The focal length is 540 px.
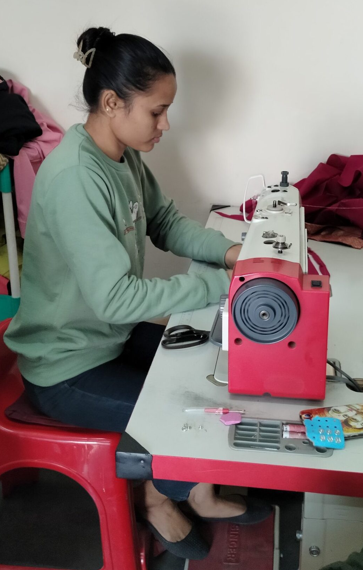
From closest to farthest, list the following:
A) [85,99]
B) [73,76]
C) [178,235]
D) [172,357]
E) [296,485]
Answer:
[296,485], [172,357], [85,99], [178,235], [73,76]

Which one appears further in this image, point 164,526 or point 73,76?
point 73,76

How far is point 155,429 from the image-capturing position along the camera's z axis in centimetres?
83

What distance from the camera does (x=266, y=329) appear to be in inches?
33.4

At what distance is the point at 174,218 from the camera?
1544 millimetres

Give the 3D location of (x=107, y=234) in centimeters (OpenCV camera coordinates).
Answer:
(-14, -10, 104)

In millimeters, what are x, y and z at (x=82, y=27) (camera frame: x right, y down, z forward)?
(-327, -851, 1795)

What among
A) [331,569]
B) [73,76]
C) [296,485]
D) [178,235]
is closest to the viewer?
[331,569]

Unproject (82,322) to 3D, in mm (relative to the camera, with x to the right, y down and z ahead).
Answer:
(-222, 84, 1213)

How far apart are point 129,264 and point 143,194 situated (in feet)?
1.62

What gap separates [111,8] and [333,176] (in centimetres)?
90

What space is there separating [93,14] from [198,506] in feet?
5.09

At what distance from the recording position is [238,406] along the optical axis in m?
0.88

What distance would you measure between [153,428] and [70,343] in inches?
17.2

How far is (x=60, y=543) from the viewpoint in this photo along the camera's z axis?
1.43m

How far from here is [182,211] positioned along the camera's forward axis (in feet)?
6.61

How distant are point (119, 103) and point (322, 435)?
780 mm

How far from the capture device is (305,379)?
2.83ft

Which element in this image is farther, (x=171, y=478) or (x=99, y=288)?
(x=99, y=288)

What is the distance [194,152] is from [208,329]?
38.8 inches

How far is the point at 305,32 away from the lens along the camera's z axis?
5.46ft

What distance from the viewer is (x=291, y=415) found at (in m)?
0.86

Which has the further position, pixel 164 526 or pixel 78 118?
pixel 78 118
